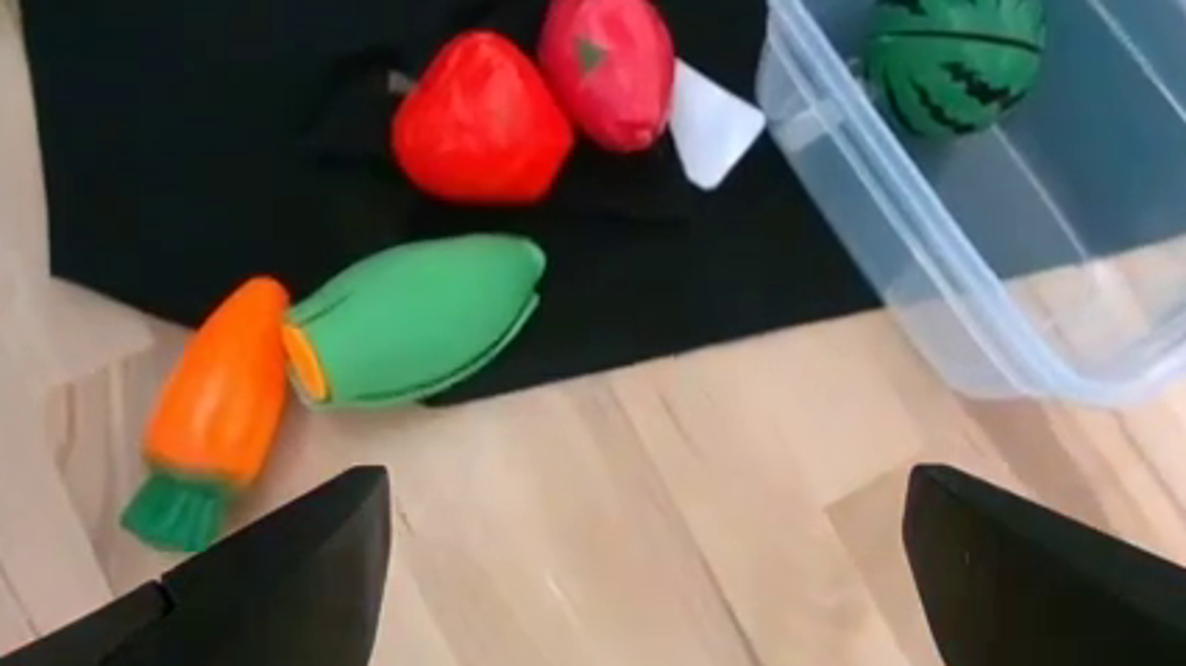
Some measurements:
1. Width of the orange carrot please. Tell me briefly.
Just about 3.6 centimeters.
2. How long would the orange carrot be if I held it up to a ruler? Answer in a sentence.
It comes to about 9.0 centimeters.
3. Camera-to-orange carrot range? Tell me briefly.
28.1 centimeters from the camera.
